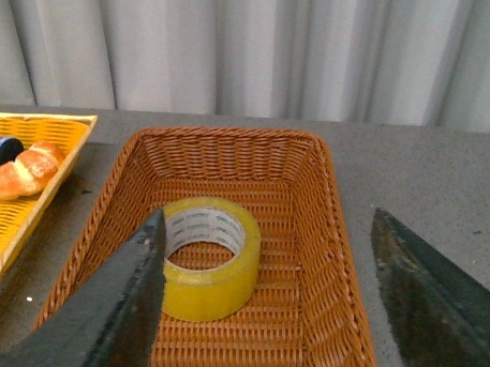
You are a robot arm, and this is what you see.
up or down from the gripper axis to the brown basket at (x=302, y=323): down
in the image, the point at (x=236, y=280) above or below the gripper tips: below
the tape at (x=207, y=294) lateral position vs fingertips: 2.4 centimetres left
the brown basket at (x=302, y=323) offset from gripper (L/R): 5.9 centimetres right
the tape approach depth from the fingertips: 15.8 centimetres
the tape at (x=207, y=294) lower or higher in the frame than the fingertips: lower
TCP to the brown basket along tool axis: 15.8 centimetres
